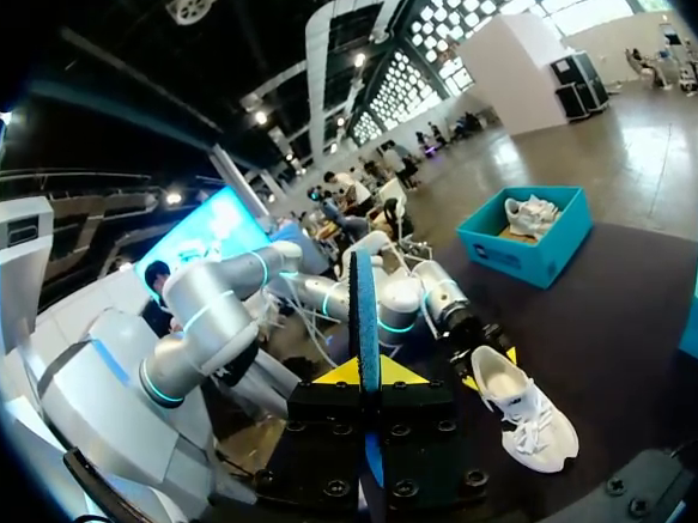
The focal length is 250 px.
- Next, the distance between the spot at (350, 372) and the spot at (204, 311). I need it in feet. Digits only.
= 1
- Depth comparison between the spot at (412, 245) and the spot at (390, 128): which is farther?
= spot at (390, 128)
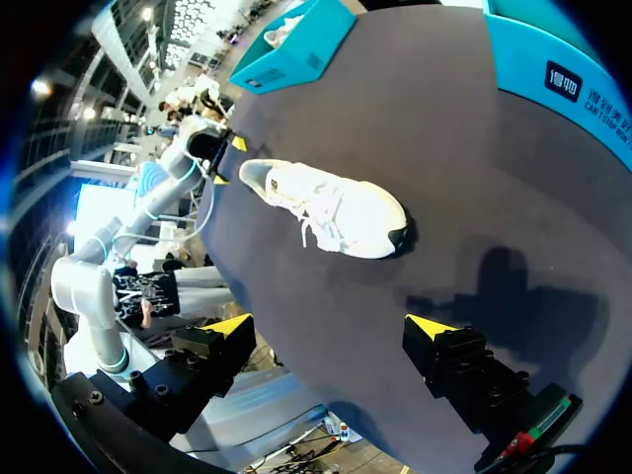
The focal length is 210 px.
- Depth comparison between the spot at (347, 379) and the spot at (229, 335): which is farther?
= spot at (347, 379)
